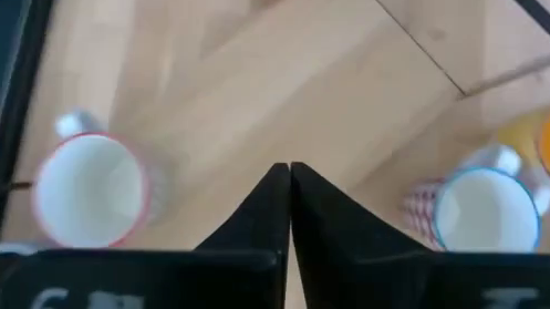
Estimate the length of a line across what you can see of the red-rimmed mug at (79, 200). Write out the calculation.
True size ≈ 8.3 cm
Opposite edges: (50, 237), (125, 145)
Apparent size = sqrt((125 - 50)^2 + (237 - 145)^2) = 119 px
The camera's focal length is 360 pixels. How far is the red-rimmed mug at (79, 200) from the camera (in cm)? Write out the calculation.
Distance = focal length * true size / apparent size = 360 * 8.3 / 119 = 25.1 cm
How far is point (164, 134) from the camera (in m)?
0.370
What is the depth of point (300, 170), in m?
0.099
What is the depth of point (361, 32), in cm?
38.1
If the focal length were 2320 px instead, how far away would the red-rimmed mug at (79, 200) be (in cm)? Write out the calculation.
Distance = focal length * true size / apparent size = 2320 * 8.3 / 119 = 161.8 cm
